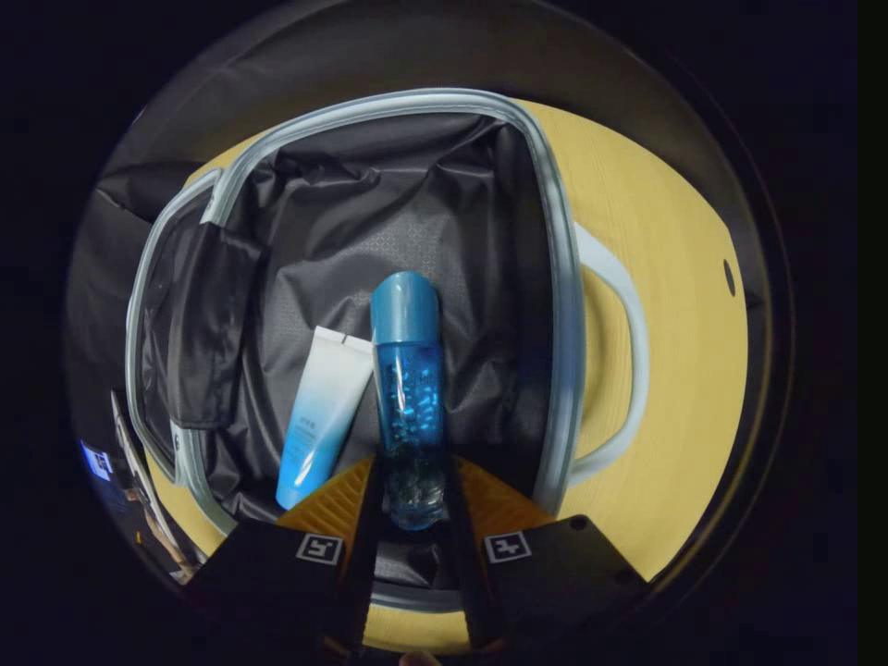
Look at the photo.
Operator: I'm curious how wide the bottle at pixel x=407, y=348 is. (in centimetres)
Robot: approx. 3.1 cm
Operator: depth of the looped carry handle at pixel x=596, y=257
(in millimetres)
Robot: approx. 126 mm
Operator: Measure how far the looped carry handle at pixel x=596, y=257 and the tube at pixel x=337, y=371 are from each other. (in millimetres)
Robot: approx. 161 mm
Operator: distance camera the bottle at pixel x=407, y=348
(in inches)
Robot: approx. 5.5 in
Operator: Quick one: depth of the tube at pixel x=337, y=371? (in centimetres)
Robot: approx. 16.7 cm
